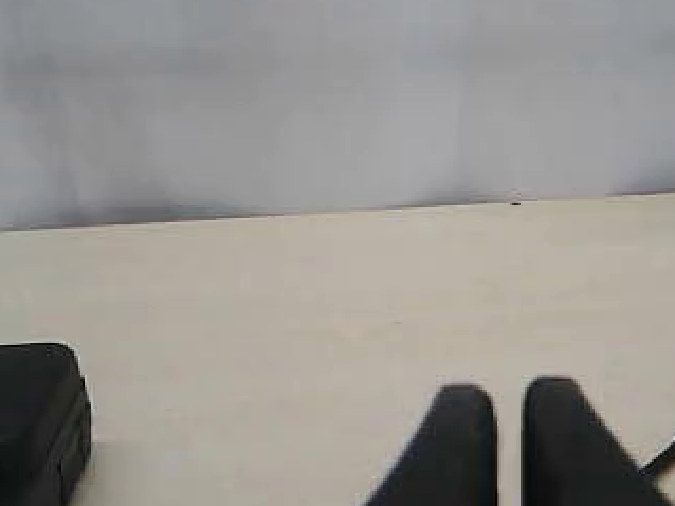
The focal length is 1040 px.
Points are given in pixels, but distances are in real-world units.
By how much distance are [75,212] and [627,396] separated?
35.4cm

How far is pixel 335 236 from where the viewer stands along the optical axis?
25.22 inches

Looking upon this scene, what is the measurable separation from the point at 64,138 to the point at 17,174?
3.6 centimetres

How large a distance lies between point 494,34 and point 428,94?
0.054 meters

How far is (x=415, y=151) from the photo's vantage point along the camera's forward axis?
2.126 ft

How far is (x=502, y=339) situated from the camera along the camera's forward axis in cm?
52.9

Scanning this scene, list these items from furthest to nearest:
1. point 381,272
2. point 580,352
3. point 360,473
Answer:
point 381,272
point 580,352
point 360,473

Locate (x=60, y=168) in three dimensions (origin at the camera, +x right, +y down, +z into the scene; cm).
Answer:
(-16.1, -5.0, 64.0)

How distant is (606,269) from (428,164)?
13.5 centimetres

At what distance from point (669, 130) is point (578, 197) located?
0.073 m

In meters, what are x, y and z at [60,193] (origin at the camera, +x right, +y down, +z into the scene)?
(-0.163, -0.036, 0.649)

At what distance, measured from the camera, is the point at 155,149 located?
0.637 m

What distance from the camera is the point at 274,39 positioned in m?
0.600

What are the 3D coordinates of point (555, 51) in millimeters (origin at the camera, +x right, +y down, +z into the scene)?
(131, -121, 614)

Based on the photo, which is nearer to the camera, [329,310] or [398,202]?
[329,310]

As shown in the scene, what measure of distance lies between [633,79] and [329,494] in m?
0.339

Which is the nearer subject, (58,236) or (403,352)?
(403,352)

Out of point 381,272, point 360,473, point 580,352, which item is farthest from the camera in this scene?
point 381,272

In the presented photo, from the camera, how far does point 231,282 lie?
1.942ft

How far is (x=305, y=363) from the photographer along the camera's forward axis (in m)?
0.517

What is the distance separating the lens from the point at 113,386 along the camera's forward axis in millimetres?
508

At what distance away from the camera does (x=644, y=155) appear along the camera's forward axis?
2.151 ft

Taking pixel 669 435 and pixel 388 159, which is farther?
pixel 388 159
